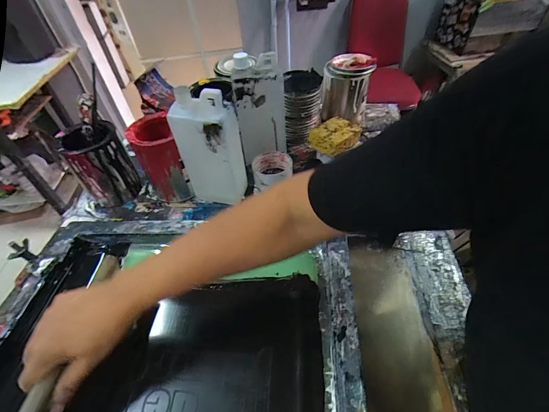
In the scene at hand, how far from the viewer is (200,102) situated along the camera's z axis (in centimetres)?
43.1

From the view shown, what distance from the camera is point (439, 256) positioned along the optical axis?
1.591 feet

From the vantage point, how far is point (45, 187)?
4.972 feet

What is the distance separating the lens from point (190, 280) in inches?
12.64

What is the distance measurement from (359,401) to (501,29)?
2247 mm

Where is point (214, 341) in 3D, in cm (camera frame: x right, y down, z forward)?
(-8.3, 18.8, 39.8)

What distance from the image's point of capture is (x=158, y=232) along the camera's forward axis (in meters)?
0.504

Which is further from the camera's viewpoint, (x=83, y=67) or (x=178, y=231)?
(x=83, y=67)

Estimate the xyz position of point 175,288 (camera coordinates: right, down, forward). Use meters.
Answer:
(-0.109, 0.091, 0.317)

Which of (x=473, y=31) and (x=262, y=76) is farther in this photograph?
(x=473, y=31)

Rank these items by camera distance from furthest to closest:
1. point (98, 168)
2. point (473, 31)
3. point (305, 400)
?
point (473, 31) > point (98, 168) > point (305, 400)

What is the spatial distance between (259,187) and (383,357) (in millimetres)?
436

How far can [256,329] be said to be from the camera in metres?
0.402

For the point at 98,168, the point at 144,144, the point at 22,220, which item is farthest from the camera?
the point at 22,220

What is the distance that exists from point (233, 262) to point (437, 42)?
7.112 feet

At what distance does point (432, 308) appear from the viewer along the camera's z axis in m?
0.432

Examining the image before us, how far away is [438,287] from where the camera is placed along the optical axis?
17.77 inches

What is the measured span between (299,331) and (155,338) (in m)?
0.204

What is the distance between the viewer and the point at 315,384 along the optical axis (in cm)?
35.4

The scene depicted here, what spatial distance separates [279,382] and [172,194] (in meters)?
0.386

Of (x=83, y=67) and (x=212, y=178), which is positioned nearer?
(x=212, y=178)

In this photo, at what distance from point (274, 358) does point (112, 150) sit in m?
0.467

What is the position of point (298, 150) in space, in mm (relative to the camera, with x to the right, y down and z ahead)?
(57, -133, 689)
